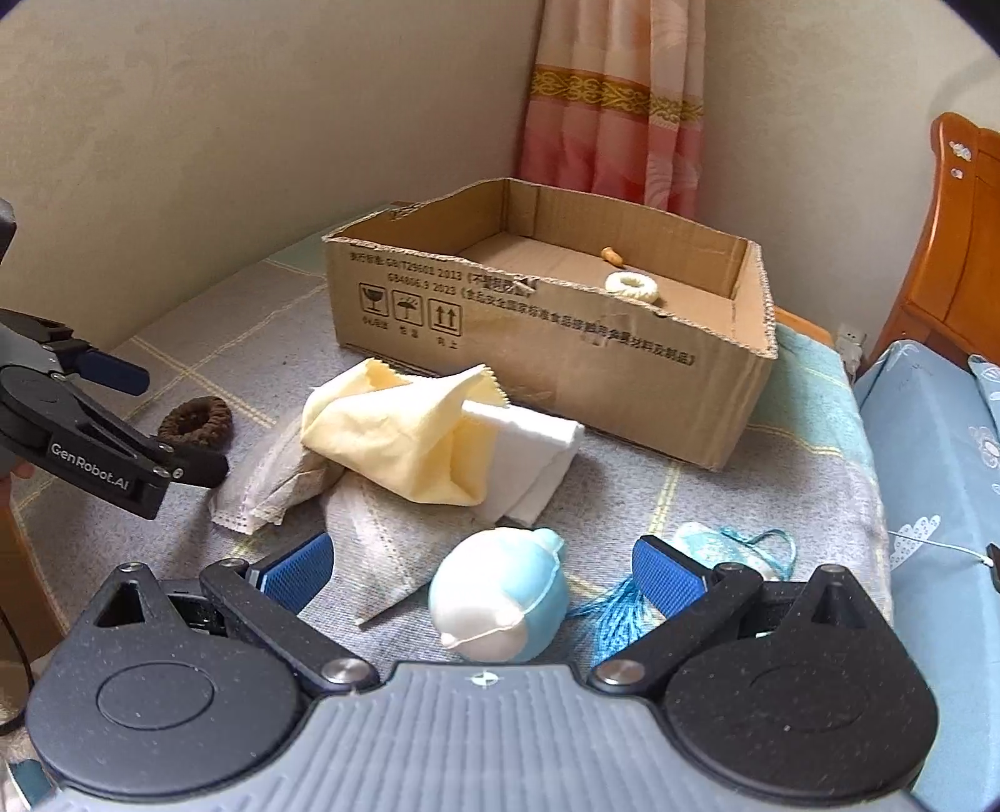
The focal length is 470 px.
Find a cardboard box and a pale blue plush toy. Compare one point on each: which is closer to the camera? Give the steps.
Cardboard box: at (494, 272), depth: about 21.4 cm
Pale blue plush toy: at (498, 601), depth: about 13.0 cm
Depths: 13.0 < 21.4
Answer: pale blue plush toy
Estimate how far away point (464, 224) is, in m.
0.38
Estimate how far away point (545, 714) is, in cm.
4.9
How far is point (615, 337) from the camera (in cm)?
20.5
